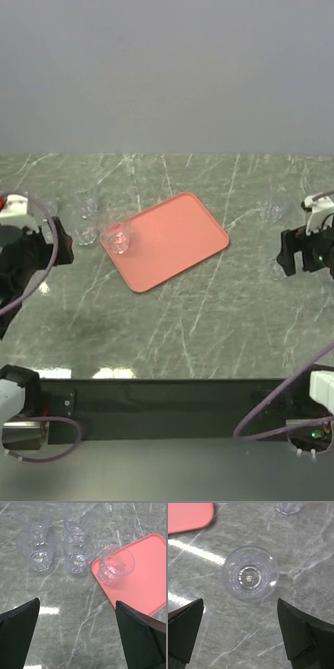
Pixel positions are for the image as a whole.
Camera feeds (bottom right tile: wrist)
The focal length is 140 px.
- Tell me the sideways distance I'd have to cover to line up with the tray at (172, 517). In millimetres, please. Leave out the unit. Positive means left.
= 152
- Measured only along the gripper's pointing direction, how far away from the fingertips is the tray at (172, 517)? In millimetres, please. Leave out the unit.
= 217
